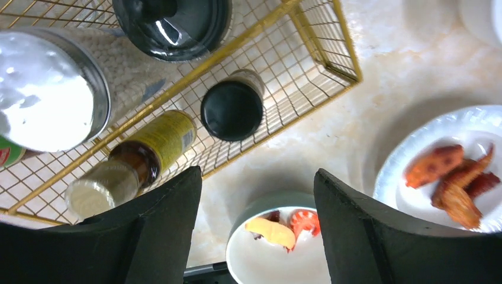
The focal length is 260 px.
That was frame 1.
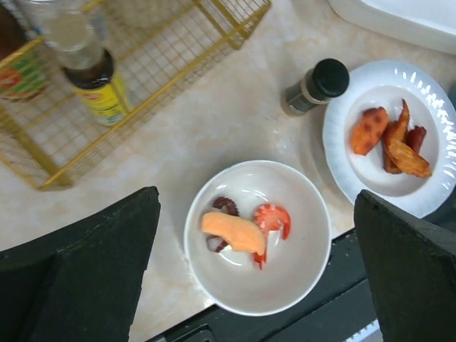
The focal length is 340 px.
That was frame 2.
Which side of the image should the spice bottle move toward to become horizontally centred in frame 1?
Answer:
right
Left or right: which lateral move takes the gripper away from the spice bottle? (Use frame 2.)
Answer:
left
